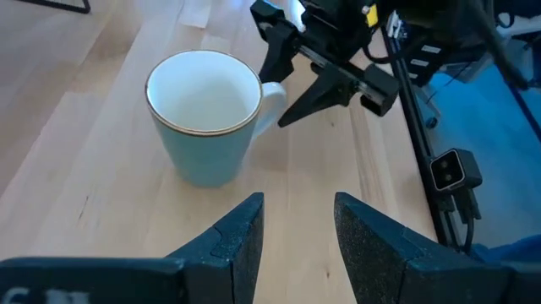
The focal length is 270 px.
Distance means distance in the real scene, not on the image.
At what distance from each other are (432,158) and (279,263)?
0.268m

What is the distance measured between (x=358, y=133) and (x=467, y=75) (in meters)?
1.303

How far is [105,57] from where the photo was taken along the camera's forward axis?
1.244ft

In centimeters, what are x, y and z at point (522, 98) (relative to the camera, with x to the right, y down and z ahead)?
(185.0, -41.8, 200.4)

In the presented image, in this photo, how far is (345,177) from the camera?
0.355 m

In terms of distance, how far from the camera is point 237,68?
0.800 ft

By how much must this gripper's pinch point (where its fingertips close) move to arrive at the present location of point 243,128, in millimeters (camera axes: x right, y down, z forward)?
(-34, -41, 119)

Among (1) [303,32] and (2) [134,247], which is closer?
(2) [134,247]

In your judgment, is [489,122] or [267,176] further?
[489,122]

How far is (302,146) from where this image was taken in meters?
0.366

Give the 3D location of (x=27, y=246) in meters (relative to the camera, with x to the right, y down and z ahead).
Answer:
(-0.227, 0.085, 0.250)

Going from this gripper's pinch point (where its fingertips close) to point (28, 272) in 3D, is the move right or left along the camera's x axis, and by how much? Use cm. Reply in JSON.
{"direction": "left", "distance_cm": 4.2}

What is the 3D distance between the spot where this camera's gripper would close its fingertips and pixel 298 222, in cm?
21.2

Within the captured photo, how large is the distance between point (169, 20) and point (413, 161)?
440 millimetres

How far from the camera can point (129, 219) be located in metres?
0.279

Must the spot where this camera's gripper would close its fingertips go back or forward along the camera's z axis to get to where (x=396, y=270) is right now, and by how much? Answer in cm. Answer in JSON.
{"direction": "back", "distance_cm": 4.8}

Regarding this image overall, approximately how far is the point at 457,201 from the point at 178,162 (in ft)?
1.077

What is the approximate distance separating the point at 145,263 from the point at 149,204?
0.928 ft

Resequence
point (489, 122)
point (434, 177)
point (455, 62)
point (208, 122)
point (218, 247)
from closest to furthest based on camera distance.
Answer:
point (218, 247)
point (208, 122)
point (434, 177)
point (455, 62)
point (489, 122)

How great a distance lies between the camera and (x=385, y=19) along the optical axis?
11.21 inches

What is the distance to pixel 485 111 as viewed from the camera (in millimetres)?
1860

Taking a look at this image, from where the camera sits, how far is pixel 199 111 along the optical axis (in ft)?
0.745

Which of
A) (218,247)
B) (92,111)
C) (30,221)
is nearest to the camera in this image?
(218,247)

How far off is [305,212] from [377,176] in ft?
0.389

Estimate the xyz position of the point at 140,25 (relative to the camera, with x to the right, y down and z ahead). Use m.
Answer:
(-0.207, -0.203, 0.425)

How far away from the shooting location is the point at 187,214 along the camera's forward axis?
0.960ft

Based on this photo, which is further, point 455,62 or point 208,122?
point 455,62
